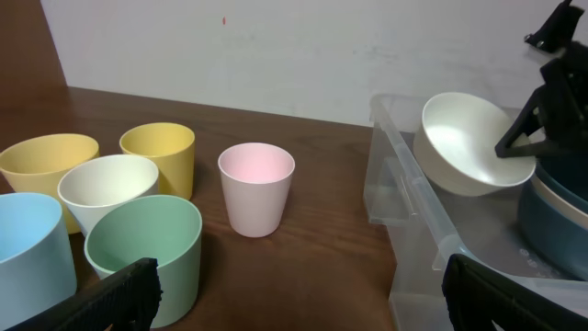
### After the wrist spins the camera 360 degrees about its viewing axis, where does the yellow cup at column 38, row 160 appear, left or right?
left

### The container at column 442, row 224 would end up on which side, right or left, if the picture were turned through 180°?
left

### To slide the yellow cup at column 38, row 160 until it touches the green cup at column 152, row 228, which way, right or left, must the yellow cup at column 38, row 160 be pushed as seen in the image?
right

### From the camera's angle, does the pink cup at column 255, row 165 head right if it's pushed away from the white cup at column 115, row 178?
yes

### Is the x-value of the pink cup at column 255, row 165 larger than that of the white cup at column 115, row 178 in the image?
yes

